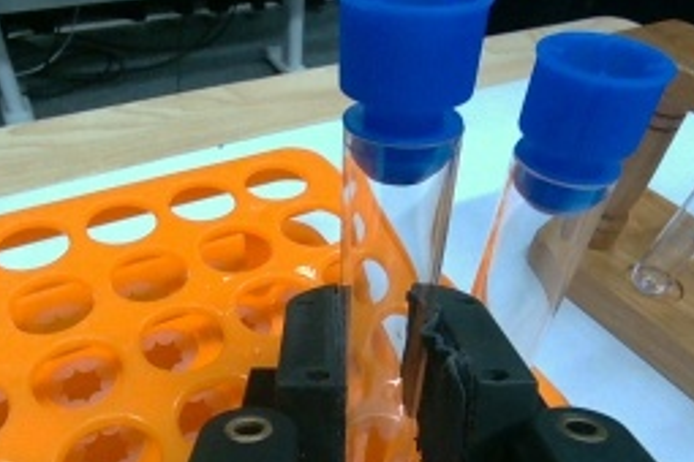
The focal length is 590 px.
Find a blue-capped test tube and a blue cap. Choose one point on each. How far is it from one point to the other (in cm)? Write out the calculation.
Blue-capped test tube: pixel (409, 31), depth: about 5.3 cm
Blue cap: pixel (602, 74), depth: about 7.0 cm
Gap in the image plane: about 2.6 cm
Depth gap = 7.0 - 5.3 = 1.7 cm
Total distance = sqrt(gap in the image plane^2 + depth gap^2) = sqrt(2.6^2 + 1.7^2) = 3.1 cm
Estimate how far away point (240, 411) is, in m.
0.073
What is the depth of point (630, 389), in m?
0.188
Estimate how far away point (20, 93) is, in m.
1.423
